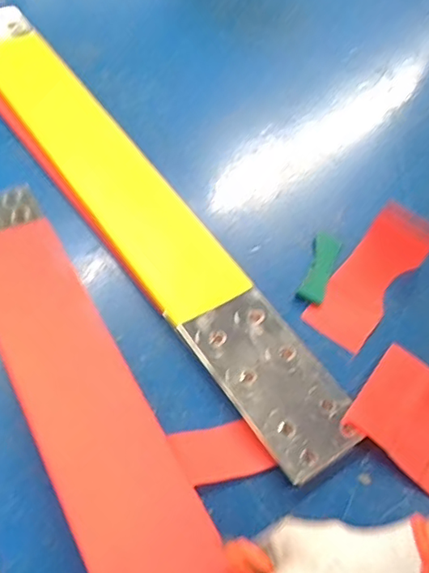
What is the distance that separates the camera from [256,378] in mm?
528

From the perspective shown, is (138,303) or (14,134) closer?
(138,303)

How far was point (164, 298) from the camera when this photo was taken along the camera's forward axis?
568 millimetres

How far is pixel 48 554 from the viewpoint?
16.62 inches

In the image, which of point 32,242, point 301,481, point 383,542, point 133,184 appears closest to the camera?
point 383,542

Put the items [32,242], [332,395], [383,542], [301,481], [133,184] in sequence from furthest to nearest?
1. [133,184]
2. [32,242]
3. [332,395]
4. [301,481]
5. [383,542]

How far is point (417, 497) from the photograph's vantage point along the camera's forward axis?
0.495m

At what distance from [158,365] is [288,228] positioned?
0.242 meters

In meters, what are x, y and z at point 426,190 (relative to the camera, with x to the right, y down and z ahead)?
(0.273, -0.122, 0.762)

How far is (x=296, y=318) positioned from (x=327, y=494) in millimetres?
187

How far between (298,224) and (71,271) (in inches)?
10.94

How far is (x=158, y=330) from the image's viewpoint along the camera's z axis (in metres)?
0.564

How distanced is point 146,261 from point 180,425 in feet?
0.588

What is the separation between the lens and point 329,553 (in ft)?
1.131

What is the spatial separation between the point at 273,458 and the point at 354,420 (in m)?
0.085

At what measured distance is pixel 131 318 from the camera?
571mm

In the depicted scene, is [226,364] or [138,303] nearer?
[226,364]

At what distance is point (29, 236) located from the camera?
591mm

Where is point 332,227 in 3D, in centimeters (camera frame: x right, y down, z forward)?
(14.0, -6.9, 69.1)

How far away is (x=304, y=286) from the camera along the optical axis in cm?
61.7

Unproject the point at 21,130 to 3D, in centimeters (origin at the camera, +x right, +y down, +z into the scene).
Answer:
(-24.5, -19.6, 71.3)

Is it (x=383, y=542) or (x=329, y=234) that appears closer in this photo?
(x=383, y=542)

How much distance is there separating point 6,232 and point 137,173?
168 mm
